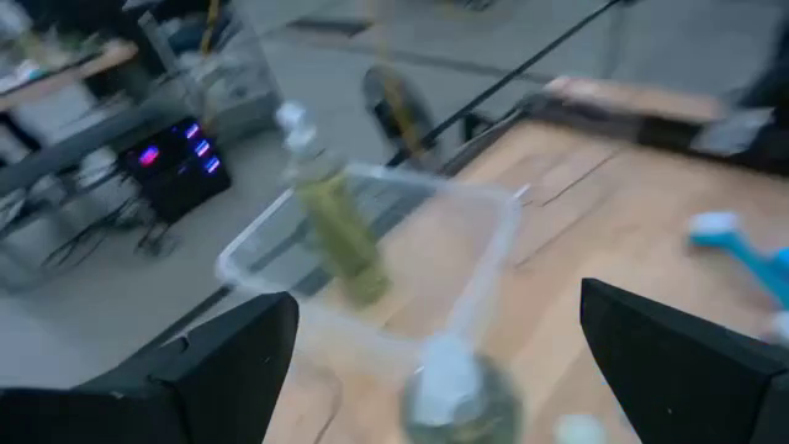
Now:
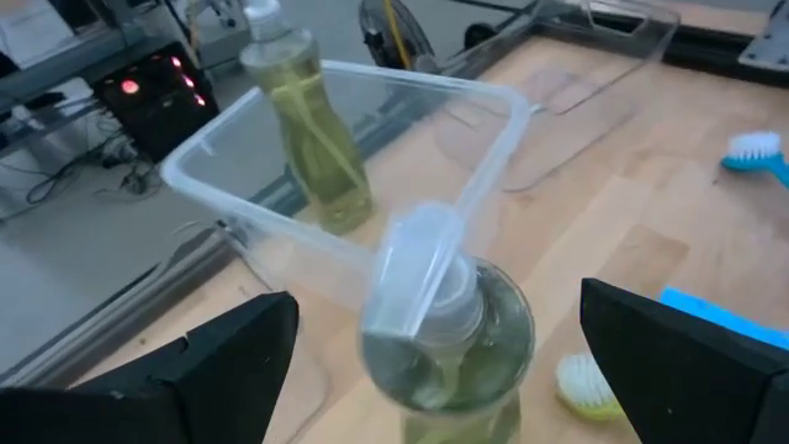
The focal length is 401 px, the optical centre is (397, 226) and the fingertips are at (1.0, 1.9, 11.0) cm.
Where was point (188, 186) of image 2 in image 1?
[239, 278]
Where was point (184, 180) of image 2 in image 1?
[236, 272]
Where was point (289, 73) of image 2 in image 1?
[320, 183]
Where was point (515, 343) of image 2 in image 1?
[509, 419]
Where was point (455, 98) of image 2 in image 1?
[455, 196]
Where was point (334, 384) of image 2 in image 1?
[370, 439]
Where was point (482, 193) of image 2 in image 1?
[481, 294]
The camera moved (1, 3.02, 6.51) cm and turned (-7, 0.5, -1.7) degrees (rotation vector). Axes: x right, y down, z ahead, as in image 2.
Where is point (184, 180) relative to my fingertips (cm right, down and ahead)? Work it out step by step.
Match in image 1: (236, 272)
Lens distortion: small
Without the rotation = (236, 272) rotated by (7, -0.5, 1.7) degrees = (232, 218)
Shift in x = 232 - 184 = 48 px
Pixels from centre = 232 - 397 = -165 px
Depth = (focal length * move right - pixels from centre * move ahead) / shift = (401 * 1 - (-165) * 6.51) / 48 = (401 - (-1074.15)) / 48 = 1475.15 / 48 = 30.7 cm
Right of the camera: about -16.6 cm
Down from the camera: about -3.5 cm
Offset = (right, down, depth) - fingertips = (-16.6, -3.5, 30.7) - (1.0, 1.9, 11.0) = (-17.6, -5.4, 19.7) cm
Would closing now pinch that exact spot? no
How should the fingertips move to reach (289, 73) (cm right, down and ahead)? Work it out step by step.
Match in image 1: (320, 183)
Lens distortion: small
Without the rotation = (320, 183) rotated by (7, -0.5, 1.7) degrees = (317, 130)
Shift in y = 130 - 73 = 57 px
Pixels from centre = 130 - 226 = -96 px
Depth = (focal length * move down - pixels from centre * move ahead) / shift = (401 * 3.02 - (-96) * 6.51) / 57 = (1211.02 - (-624.96)) / 57 = 1835.98 / 57 = 32.2 cm
Right of the camera = (x - centre x) * depth / focal length = (289 - 397) * 32.2 / 401 = -8.7 cm
Down from the camera = (y - centre y) * depth / focal length = (73 - 226) * 32.2 / 401 = -12.3 cm
Offset = (right, down, depth) - fingertips = (-8.7, -12.3, 32.2) - (1.0, 1.9, 11.0) = (-9.7, -14.2, 21.2) cm
Would closing now pinch that exact spot? no
